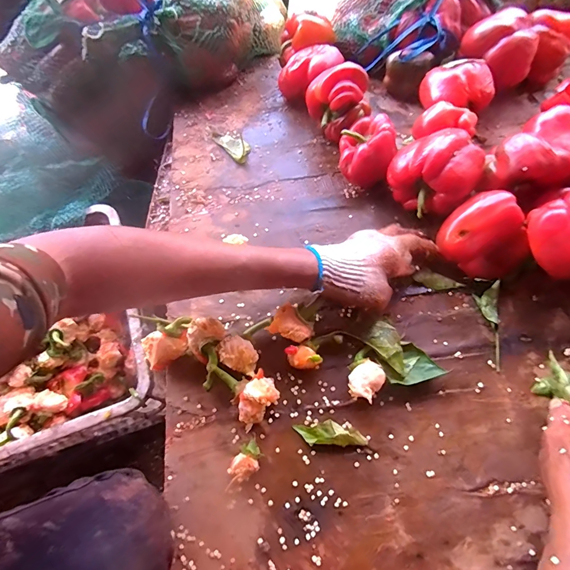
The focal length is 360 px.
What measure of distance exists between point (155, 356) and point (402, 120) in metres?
0.510

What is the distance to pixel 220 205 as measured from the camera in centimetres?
50.9

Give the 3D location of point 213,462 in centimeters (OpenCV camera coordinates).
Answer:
(-7.5, 18.7, 37.6)

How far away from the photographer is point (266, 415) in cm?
38.8

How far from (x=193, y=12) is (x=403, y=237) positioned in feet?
1.588

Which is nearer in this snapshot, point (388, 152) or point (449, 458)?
point (449, 458)

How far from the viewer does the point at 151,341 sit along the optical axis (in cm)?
38.4

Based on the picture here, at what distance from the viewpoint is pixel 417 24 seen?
0.550m

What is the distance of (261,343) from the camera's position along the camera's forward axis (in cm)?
41.9

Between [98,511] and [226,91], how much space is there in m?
0.625

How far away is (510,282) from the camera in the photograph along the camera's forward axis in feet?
1.451

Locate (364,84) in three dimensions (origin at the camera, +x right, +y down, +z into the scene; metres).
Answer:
(0.108, -0.275, 0.487)

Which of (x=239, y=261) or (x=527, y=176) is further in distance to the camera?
(x=527, y=176)

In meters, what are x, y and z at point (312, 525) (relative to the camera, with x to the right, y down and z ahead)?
(0.026, 0.235, 0.348)

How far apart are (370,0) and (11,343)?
0.715 m

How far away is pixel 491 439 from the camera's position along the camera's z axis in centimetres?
37.6

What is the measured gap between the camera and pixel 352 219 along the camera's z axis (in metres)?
0.492

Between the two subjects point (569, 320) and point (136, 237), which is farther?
point (569, 320)

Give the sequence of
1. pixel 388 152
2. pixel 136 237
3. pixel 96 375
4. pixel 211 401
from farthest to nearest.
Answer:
1. pixel 96 375
2. pixel 388 152
3. pixel 211 401
4. pixel 136 237

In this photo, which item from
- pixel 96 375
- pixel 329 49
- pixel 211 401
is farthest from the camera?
pixel 96 375

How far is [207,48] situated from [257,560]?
0.699 metres

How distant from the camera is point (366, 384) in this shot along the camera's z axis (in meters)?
0.370

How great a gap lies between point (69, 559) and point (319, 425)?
0.234 metres
